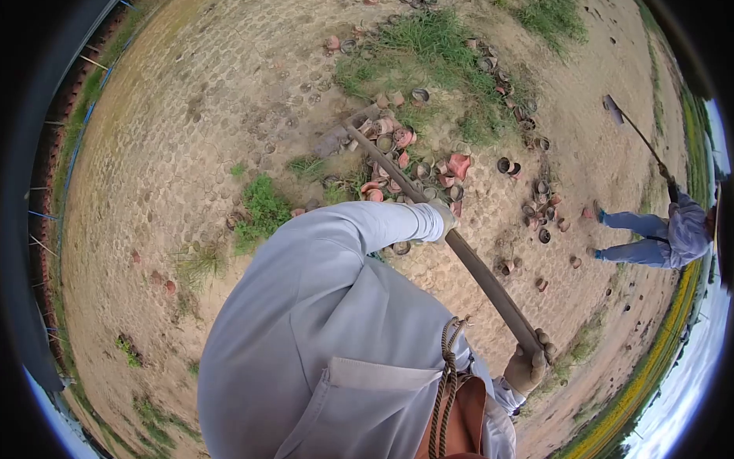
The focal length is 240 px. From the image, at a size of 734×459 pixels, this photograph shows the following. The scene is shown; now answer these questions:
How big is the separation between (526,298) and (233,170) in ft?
7.132

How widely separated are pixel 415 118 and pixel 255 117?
925 millimetres

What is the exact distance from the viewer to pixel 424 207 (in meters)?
0.463

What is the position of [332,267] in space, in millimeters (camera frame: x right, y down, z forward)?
(-29, 32, 200)

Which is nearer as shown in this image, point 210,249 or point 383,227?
point 383,227

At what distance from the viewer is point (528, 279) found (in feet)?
4.874

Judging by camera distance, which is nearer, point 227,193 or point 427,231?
point 427,231

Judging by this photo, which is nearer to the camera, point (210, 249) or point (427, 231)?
point (427, 231)

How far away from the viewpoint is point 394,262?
134.0 centimetres

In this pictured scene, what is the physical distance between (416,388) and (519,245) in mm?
1632

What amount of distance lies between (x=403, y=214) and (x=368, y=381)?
0.314 metres

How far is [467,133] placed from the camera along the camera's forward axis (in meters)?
1.246

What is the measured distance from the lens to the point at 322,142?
115.6cm

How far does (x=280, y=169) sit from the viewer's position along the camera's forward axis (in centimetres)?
122.1

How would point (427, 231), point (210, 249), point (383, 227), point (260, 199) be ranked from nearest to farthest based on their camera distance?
point (383, 227) < point (427, 231) < point (260, 199) < point (210, 249)

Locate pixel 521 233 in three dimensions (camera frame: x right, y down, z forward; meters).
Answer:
(1.065, 0.021, 1.413)

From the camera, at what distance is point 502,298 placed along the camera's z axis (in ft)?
1.264

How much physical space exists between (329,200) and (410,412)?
1075mm

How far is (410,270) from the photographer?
138.2 cm

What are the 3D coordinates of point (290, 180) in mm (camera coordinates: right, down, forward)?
(-413, -264, 1240)

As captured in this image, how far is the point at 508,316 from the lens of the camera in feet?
1.198

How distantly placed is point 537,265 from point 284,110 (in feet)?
6.600

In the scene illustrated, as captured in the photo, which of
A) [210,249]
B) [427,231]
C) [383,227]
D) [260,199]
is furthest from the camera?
[210,249]
